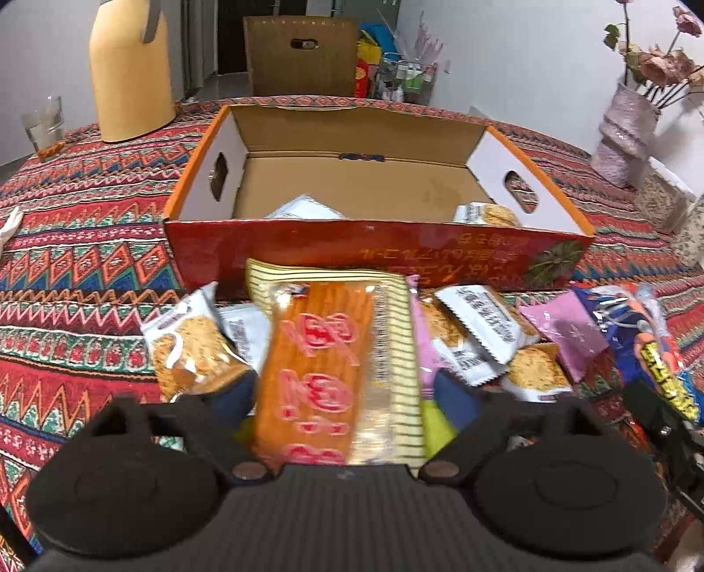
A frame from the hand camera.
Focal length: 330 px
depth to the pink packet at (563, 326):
21.4 centimetres.
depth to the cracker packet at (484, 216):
28.1 centimetres.
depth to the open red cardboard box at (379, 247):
19.6 centimetres.
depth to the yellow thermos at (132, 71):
32.2 centimetres.
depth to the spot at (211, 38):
300.3 centimetres.
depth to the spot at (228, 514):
4.4 centimetres.
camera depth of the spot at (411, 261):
20.9 centimetres.
